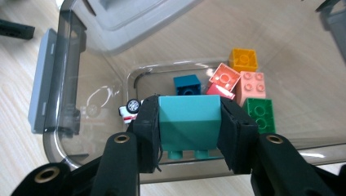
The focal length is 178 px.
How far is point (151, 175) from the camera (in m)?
0.10
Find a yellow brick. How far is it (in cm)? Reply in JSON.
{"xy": [244, 60], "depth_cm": 24.9}
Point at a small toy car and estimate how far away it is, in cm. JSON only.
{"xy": [130, 109], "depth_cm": 20.1}
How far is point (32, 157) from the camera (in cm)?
22.6
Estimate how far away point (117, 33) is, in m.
0.28
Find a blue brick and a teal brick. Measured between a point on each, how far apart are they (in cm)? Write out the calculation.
Blue brick: at (187, 85), depth: about 22.6 cm
Teal brick: at (187, 120), depth: about 8.8 cm
Difference in the image plane: about 2.9 cm
Depth difference = 22.6 - 8.8 = 13.8 cm
Straight-line distance = sqrt(difference in the image plane^2 + depth difference^2) = sqrt(2.9^2 + 13.8^2) = 14.1 cm
